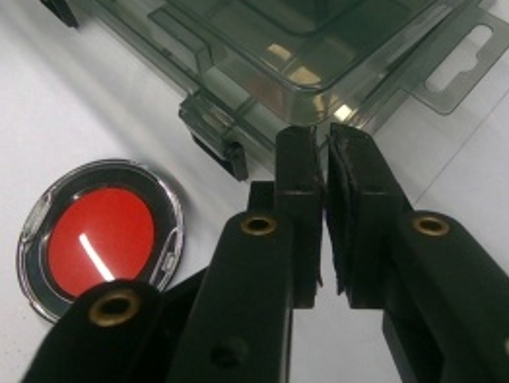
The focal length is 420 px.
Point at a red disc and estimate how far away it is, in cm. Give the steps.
Location: (100, 245)
Edges: (46, 256), (151, 221)
Span in pixels = √((151 − 46)² + (256 − 221)²) = 111 px
Real span ≈ 4.0 cm
Distance from the camera = focal length × real span / span in pixels = 420 × 4.0 / 111 = 15.1 cm
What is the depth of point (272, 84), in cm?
10.2
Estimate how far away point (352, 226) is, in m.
0.078
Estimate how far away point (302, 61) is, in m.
0.177
